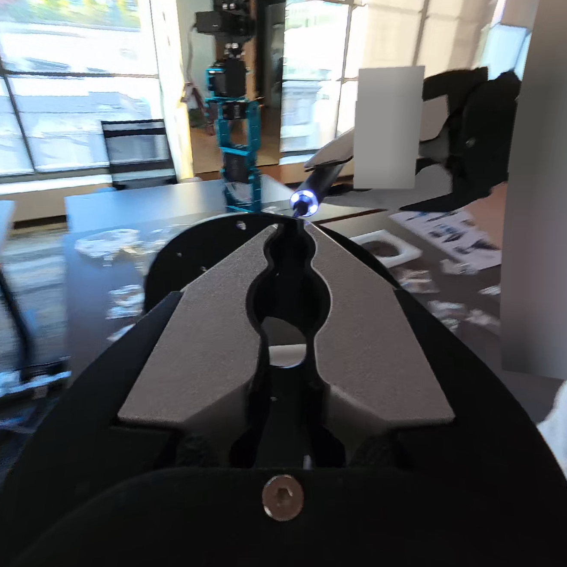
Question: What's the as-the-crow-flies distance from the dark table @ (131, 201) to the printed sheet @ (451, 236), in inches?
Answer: 67.5 in

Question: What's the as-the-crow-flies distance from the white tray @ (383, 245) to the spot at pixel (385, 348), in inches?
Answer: 27.8 in

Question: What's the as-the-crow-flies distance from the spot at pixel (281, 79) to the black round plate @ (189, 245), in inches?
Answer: 137.6 in

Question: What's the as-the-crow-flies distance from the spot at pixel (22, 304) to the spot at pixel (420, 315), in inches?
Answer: 104.5 in

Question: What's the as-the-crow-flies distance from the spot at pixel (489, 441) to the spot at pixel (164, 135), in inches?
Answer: 108.6 in

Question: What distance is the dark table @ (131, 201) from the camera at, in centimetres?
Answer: 192.6 cm

